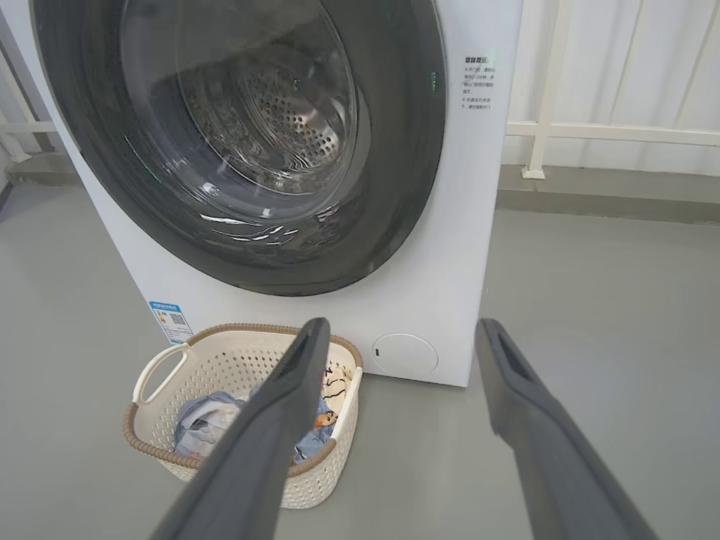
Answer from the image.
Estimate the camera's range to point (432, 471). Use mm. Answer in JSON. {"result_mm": 495}
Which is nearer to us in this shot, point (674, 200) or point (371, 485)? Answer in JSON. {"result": "point (371, 485)"}
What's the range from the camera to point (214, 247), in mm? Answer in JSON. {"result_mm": 503}
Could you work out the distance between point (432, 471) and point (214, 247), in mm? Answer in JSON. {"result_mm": 416}
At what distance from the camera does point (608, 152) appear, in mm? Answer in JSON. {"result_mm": 1110}
